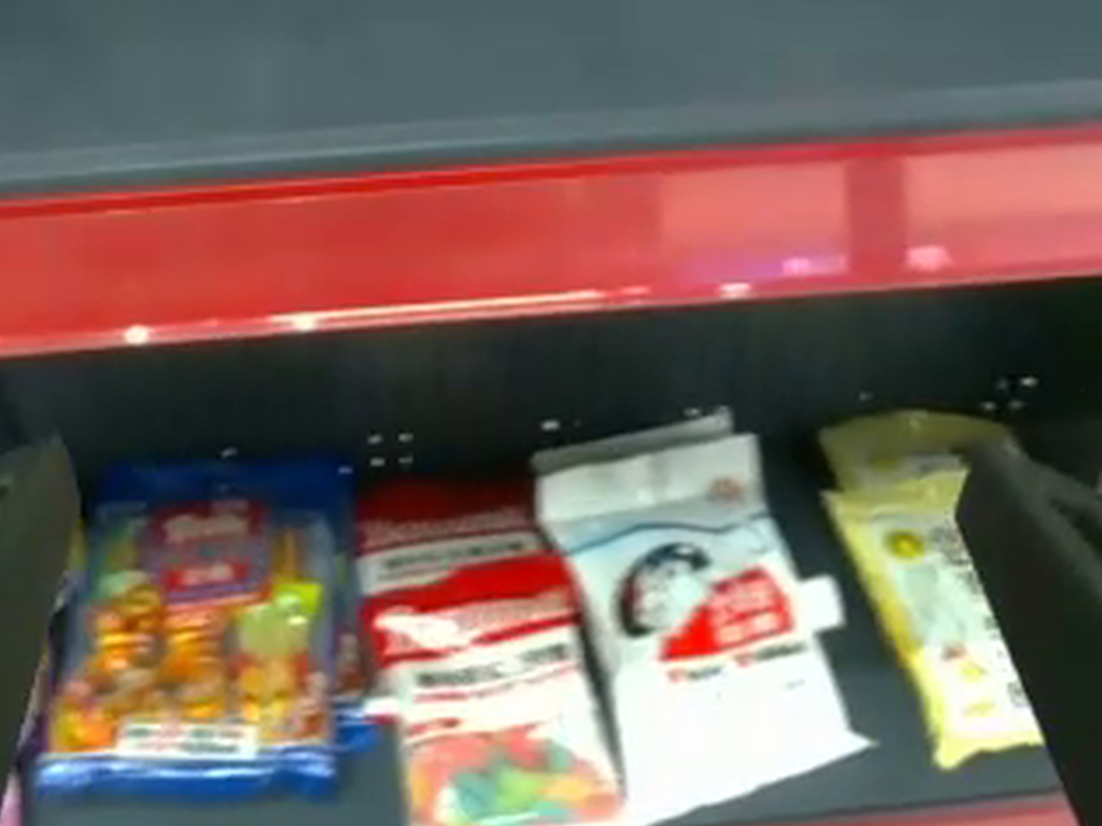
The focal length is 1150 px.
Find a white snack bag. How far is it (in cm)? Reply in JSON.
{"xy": [662, 530], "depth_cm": 68.3}
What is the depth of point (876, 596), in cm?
69.1
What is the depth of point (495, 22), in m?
0.348
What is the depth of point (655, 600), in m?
0.655
